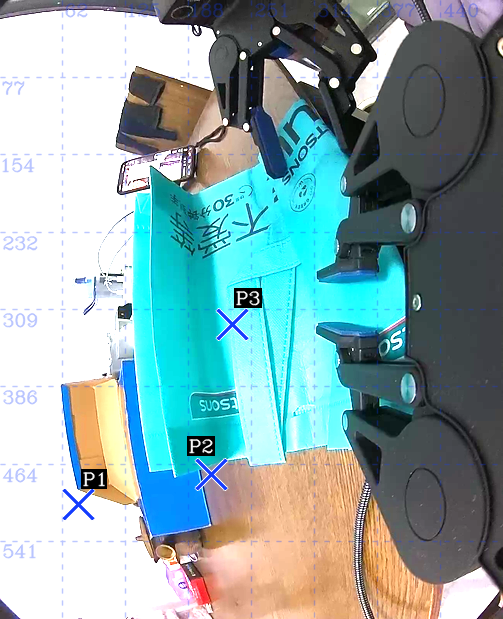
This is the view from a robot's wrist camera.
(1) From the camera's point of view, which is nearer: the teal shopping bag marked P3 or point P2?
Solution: It looks like the teal shopping bag marked P3 is nearer.
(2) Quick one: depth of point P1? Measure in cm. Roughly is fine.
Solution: The camera is 56 centimetres from point P1.
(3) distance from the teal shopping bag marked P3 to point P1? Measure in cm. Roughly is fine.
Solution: Roughly 84 centimetres.
